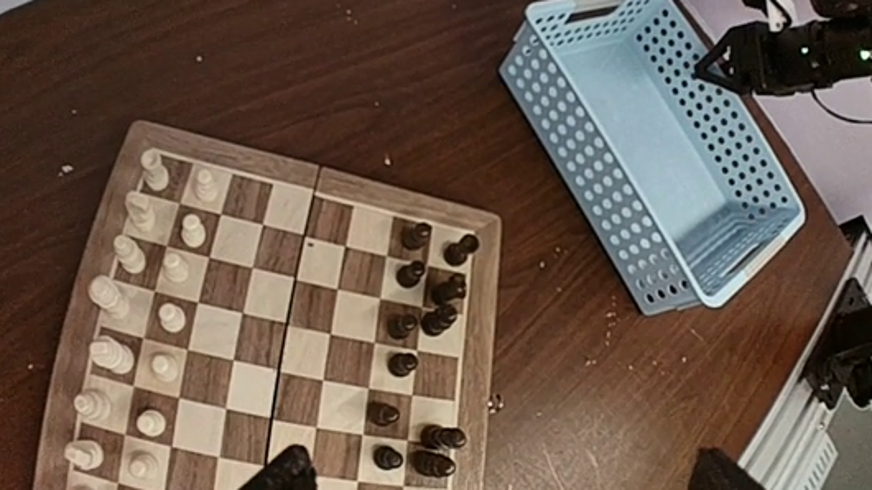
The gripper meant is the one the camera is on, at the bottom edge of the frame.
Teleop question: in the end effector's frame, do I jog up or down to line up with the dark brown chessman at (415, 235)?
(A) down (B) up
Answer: (A) down
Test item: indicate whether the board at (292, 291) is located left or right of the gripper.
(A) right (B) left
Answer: (B) left
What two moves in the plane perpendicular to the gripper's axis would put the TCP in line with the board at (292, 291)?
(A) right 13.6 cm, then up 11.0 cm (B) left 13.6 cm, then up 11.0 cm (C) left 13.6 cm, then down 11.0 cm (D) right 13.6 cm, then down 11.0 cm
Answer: (C) left 13.6 cm, then down 11.0 cm
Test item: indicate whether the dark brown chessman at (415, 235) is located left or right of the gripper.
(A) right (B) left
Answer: (B) left
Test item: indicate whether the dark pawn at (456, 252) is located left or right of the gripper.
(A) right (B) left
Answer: (B) left
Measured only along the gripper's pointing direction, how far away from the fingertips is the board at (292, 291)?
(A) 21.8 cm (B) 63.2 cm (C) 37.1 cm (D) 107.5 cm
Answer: (A) 21.8 cm
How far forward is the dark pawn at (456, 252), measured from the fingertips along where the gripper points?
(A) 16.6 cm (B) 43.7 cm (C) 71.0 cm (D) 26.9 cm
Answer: (D) 26.9 cm
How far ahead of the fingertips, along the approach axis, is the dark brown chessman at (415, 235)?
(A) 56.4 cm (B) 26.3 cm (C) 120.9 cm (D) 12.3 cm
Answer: (B) 26.3 cm
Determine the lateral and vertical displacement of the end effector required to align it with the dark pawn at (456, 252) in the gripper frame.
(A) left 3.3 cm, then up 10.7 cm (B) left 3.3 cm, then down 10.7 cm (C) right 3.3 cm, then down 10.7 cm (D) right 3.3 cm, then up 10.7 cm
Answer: (B) left 3.3 cm, then down 10.7 cm
